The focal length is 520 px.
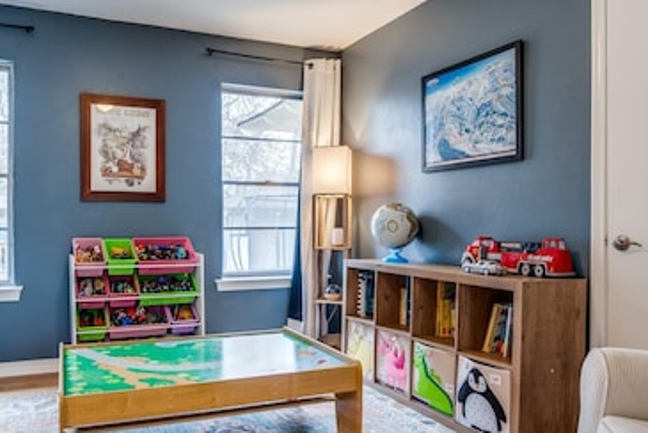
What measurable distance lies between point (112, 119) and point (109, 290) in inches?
49.4

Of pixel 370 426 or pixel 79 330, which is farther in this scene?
pixel 79 330

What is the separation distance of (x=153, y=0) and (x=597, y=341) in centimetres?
324

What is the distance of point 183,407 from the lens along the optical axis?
1916 millimetres

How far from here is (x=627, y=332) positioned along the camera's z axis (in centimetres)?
242

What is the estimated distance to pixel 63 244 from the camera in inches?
138

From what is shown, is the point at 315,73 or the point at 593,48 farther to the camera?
the point at 315,73

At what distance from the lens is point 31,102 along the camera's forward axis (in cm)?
340

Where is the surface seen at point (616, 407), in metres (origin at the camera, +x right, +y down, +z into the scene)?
(0.83, 0.55, 1.57)

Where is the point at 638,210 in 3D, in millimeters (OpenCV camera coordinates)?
(1328, -21, 2390)

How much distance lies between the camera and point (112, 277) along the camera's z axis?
344 centimetres

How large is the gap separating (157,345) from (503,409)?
1.69 m

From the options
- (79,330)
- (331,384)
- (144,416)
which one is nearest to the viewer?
(144,416)

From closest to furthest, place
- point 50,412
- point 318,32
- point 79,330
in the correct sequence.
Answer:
point 50,412
point 79,330
point 318,32

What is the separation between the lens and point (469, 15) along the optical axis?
10.7ft

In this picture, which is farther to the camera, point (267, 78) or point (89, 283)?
point (267, 78)

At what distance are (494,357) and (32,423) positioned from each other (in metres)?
2.36

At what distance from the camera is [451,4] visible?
340 cm

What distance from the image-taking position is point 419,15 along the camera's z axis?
12.0 feet

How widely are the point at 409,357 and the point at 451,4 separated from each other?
7.19 feet

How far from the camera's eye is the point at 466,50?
129 inches

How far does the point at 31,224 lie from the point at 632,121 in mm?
3535

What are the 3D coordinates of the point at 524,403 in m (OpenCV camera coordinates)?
(0.87, 0.83, 2.36)
